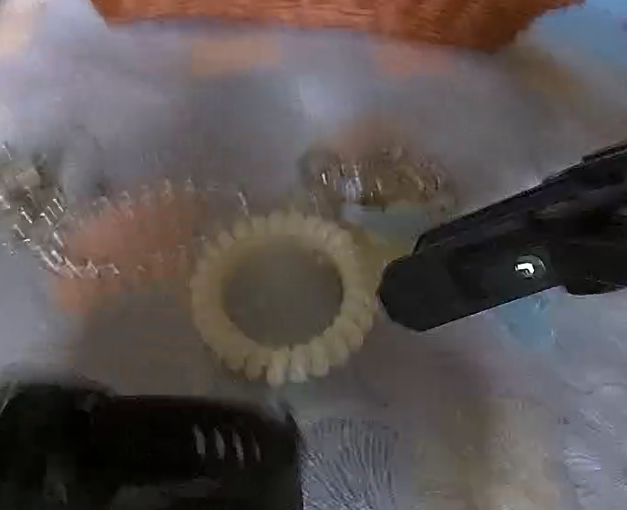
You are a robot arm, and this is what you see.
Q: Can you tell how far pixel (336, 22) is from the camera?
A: 30.4 cm.
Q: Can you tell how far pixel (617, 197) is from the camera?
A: 9.2 cm.
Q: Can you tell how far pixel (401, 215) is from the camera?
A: 20.2 cm.
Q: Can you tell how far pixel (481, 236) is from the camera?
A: 12.0 cm.
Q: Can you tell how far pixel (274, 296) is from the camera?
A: 17.1 cm.
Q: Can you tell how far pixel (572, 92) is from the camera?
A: 31.4 cm.
